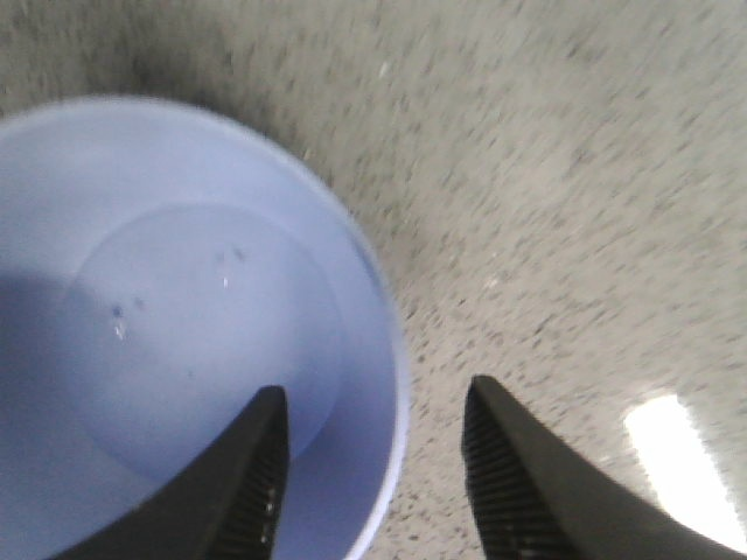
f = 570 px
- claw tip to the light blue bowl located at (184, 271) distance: 4.7 inches
